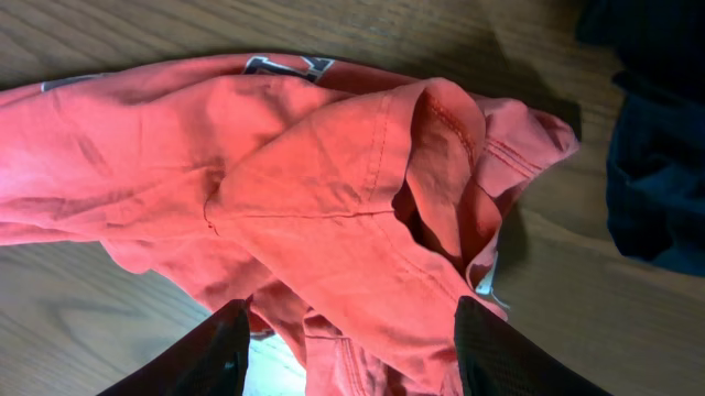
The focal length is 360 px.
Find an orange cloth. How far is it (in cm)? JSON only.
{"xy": [306, 190], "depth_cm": 19.5}
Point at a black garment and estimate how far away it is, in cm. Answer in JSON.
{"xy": [652, 29], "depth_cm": 15.4}
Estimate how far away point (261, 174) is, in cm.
20.5
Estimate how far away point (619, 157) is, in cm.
19.5
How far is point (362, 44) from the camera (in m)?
0.222
